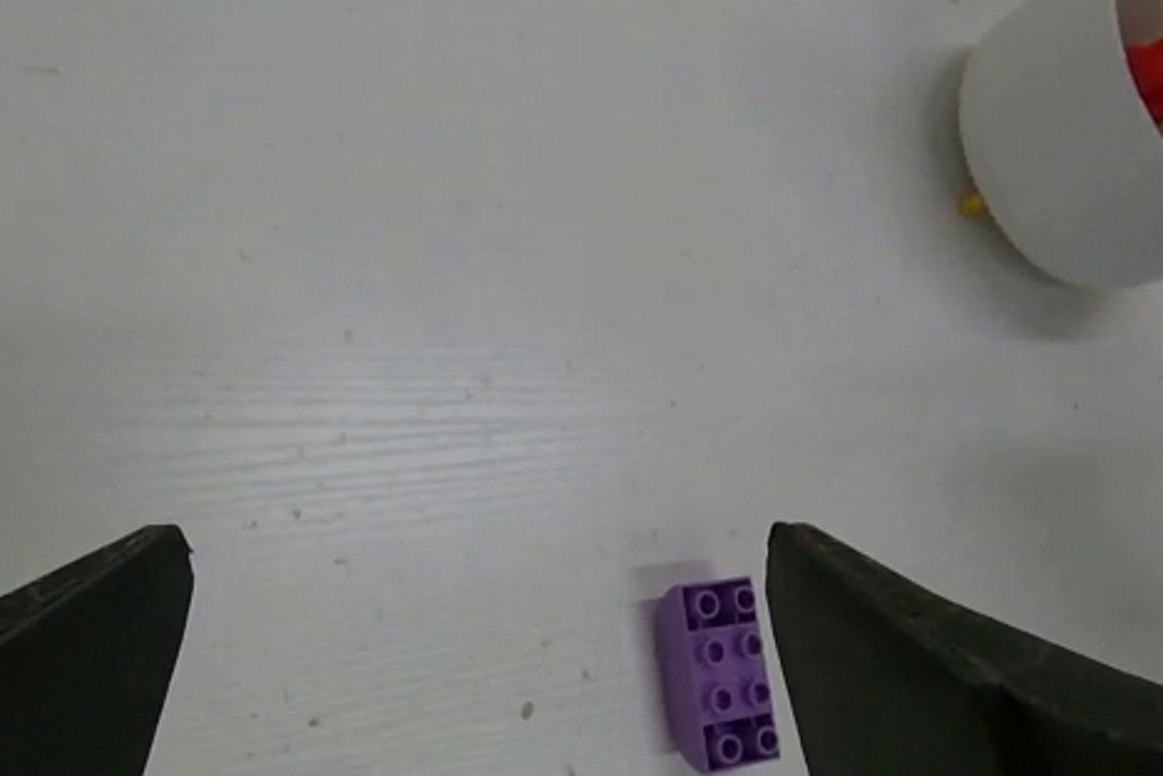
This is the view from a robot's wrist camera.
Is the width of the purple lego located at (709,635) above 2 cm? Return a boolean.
true
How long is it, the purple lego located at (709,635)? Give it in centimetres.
My estimate is 6.1 cm.
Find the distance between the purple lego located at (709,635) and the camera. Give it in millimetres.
The purple lego located at (709,635) sits about 330 mm away.
